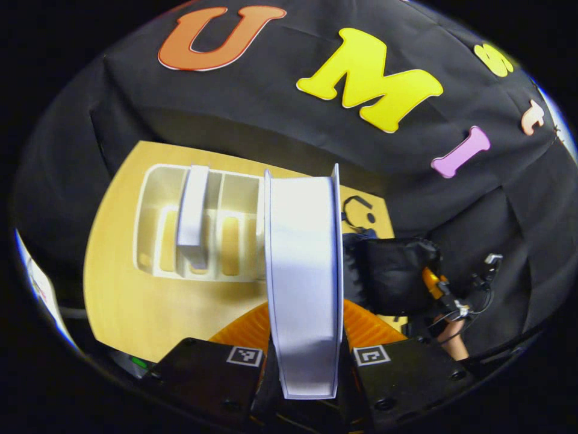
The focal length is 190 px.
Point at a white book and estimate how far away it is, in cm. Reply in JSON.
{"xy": [304, 283], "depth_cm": 9.8}
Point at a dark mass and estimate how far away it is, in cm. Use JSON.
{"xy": [391, 274], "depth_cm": 47.4}
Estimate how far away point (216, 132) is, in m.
0.485
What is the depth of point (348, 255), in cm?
57.9
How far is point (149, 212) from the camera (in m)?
0.313
